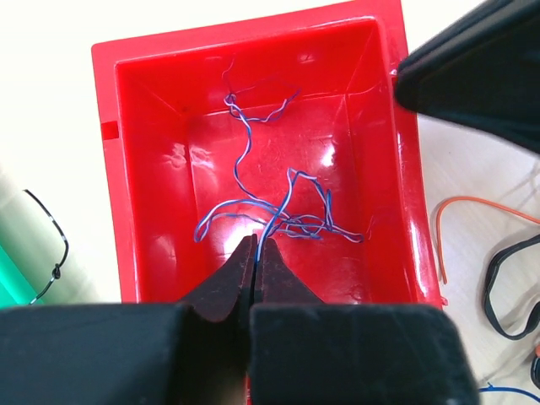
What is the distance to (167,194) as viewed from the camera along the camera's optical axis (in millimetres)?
161

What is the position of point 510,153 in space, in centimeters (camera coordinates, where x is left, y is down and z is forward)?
(-13.8, -3.1, 18.9)

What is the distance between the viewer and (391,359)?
0.098 ft

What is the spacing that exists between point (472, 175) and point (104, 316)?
0.686 feet

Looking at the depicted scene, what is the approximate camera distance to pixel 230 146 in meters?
0.198

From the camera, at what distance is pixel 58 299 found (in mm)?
208

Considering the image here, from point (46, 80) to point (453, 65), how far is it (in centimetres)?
23.0

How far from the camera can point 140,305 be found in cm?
3.9

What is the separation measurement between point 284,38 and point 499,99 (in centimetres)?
7.6

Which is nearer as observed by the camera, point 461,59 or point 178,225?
point 461,59

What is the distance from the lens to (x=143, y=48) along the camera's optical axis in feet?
0.411

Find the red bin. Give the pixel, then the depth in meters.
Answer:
(136, 169), 0.132 meters

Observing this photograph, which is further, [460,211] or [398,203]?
[460,211]

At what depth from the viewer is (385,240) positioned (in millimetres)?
150

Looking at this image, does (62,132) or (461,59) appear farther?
(62,132)

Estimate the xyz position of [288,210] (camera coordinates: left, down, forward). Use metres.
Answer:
(-0.009, 0.002, 0.196)

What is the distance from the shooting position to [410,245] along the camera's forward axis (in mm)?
120

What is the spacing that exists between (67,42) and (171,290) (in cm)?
17.3
